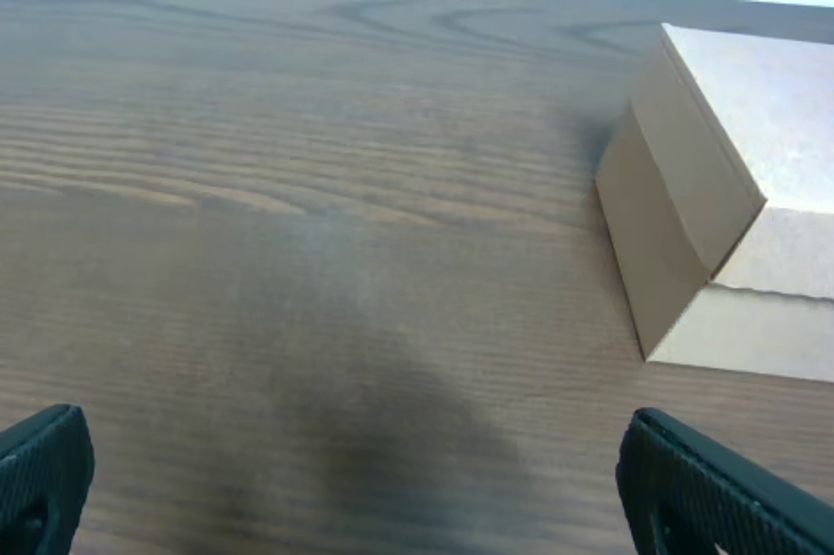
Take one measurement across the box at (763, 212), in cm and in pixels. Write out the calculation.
Real size ≈ 15.7 cm
Edges: (746, 371), (782, 42)
Size in the image = √((782 - 746)² + (371 - 42)²) = 331 px
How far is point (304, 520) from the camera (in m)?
0.211
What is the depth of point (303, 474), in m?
0.223
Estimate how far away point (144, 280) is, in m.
0.283
